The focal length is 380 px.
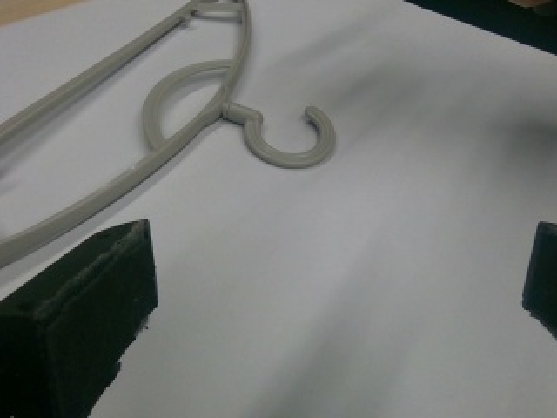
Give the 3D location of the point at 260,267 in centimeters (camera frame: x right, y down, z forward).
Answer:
(-1.0, 3.2, 20.8)

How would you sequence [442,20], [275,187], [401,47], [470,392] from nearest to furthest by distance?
[470,392] < [275,187] < [401,47] < [442,20]

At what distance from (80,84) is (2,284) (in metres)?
0.164

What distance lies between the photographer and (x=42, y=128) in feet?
0.861

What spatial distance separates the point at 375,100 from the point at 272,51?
10.9 centimetres

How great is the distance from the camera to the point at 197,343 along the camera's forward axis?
179 mm

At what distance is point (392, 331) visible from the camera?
0.620ft

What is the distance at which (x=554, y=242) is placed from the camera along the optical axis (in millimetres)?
77

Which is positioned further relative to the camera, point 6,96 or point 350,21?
point 350,21

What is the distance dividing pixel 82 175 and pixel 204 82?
12.5 centimetres

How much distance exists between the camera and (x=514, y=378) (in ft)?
0.582

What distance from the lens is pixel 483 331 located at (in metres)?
0.192

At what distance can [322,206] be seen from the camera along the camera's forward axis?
0.239 m

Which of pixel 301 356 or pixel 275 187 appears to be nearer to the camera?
pixel 301 356

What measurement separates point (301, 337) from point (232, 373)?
0.120 feet

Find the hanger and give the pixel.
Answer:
(199, 122)

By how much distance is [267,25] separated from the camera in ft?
1.268

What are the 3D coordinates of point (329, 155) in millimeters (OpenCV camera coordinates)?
(37, -38, 270)
